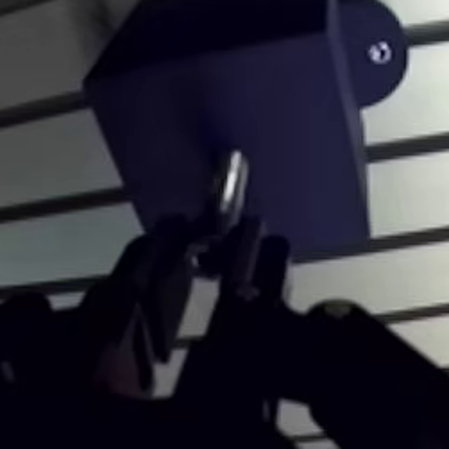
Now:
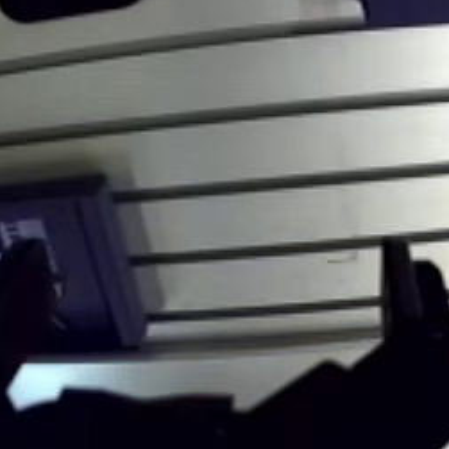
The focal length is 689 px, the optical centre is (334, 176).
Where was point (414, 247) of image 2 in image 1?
hidden
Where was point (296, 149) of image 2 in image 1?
hidden
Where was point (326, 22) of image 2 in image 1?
hidden
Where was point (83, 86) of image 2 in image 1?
out of view
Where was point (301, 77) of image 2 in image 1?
hidden
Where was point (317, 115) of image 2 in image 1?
hidden
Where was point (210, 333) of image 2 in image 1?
out of view
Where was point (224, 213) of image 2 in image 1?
hidden
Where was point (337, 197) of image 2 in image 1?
hidden
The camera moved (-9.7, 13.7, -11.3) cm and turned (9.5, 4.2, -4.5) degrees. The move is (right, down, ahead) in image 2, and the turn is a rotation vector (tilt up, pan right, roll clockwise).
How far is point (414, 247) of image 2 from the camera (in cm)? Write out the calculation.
Match in image 1: hidden, so can't triangulate
Estimated depth: about 47.0 cm
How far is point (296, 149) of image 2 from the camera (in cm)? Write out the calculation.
Match in image 1: hidden, so can't triangulate
Estimated depth: about 43.7 cm
